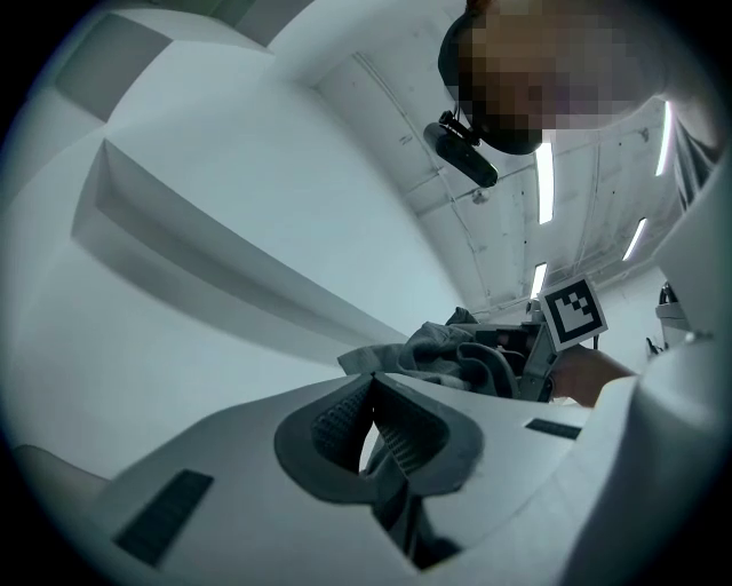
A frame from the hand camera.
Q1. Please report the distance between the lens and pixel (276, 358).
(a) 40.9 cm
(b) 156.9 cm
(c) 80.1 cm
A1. a

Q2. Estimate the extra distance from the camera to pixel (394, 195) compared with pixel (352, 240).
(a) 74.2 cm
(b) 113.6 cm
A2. a

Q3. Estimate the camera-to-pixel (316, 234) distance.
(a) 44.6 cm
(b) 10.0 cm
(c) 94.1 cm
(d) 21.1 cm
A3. a

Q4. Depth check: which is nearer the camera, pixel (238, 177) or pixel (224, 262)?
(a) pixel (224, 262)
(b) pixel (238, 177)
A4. b

